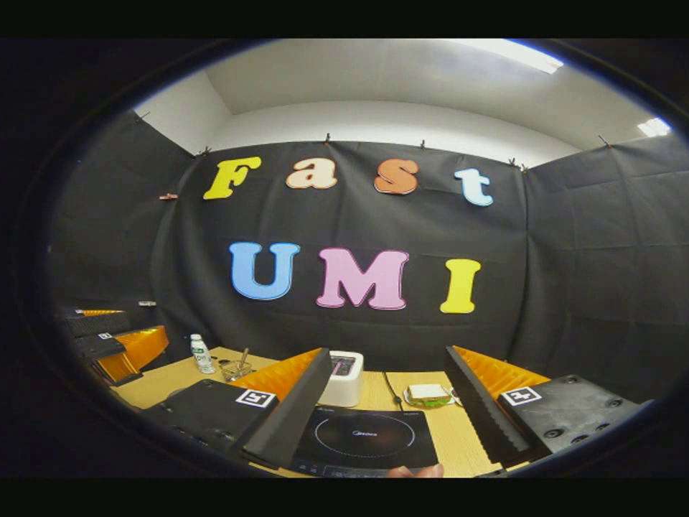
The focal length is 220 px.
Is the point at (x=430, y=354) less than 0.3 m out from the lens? no
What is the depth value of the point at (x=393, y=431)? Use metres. 0.320
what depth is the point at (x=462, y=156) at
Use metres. 0.815
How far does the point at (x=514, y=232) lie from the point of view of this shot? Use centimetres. 74.8
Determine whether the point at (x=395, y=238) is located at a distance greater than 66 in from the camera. no
